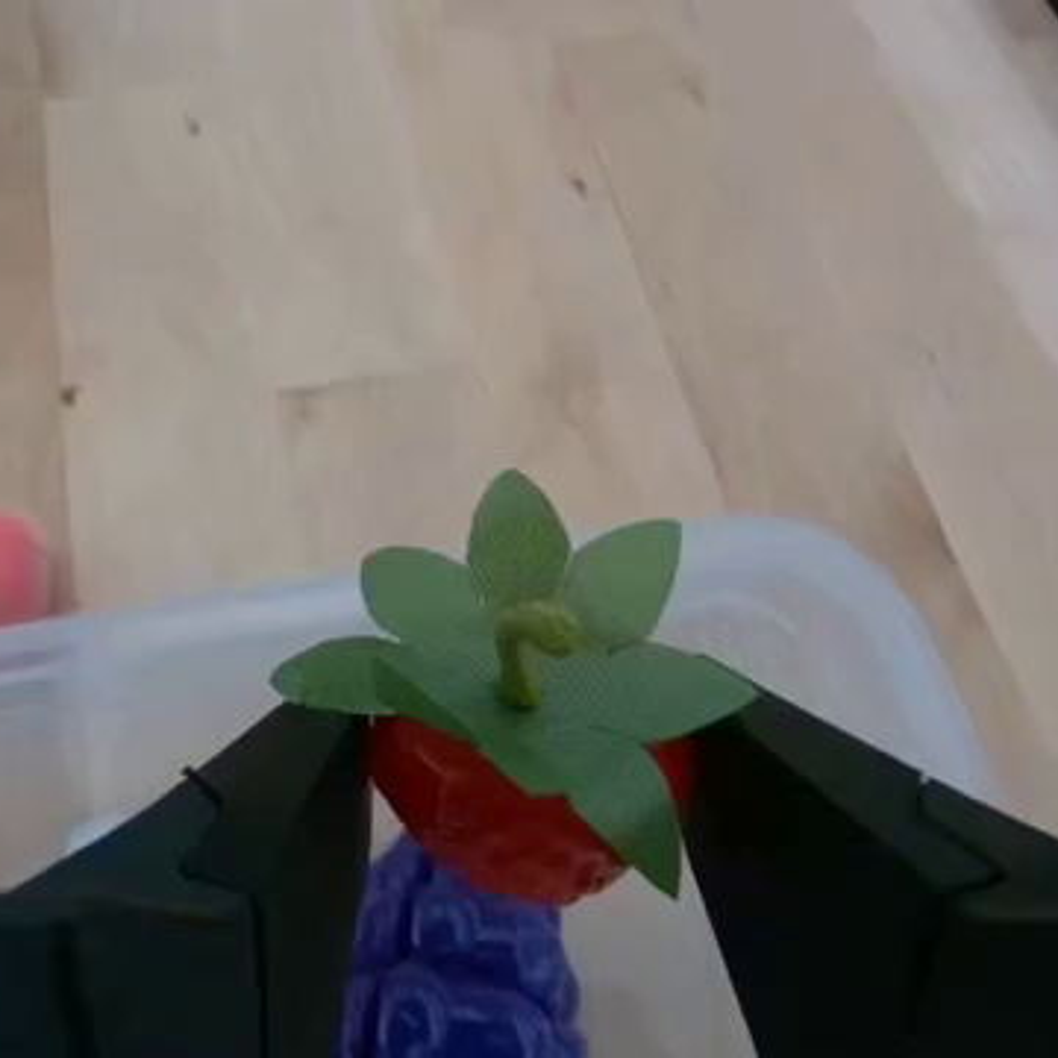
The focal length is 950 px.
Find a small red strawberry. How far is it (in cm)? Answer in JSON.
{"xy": [536, 709], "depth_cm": 8.4}
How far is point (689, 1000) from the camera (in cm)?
16.9
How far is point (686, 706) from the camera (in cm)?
8.7
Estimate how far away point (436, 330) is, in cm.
22.5
